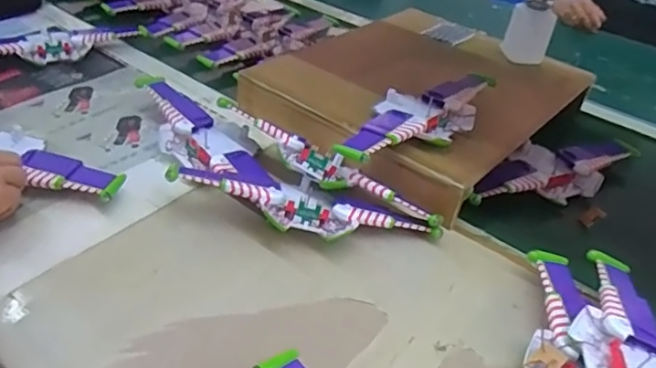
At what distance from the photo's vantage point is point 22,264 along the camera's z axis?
519mm

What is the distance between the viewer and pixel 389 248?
0.586 m

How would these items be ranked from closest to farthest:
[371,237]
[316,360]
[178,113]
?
[316,360] < [371,237] < [178,113]

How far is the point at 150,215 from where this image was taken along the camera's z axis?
0.601 meters

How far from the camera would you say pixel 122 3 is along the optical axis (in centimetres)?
100.5

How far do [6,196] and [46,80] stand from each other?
0.327 meters

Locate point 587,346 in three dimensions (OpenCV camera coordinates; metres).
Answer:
(0.214, 0.134, 0.466)

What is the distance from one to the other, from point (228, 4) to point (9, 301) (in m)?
0.717

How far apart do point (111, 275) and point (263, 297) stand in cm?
14.5

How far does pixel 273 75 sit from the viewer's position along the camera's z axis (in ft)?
2.488

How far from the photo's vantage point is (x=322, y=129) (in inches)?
27.52

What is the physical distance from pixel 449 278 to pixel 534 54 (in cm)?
46.5

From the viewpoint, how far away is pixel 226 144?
2.215 feet

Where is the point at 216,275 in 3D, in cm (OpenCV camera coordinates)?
(-10.6, 8.7, 53.1)

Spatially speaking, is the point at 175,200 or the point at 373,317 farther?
the point at 175,200

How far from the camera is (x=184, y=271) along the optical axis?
1.750 feet

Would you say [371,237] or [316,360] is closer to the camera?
[316,360]

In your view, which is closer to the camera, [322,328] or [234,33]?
[322,328]

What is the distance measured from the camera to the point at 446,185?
604mm

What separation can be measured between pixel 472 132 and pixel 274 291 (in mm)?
314

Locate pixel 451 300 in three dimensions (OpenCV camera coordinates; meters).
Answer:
(0.121, 0.115, 0.551)

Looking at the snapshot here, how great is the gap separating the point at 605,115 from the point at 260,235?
25.16 inches

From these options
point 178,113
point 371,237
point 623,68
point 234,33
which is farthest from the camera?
point 623,68
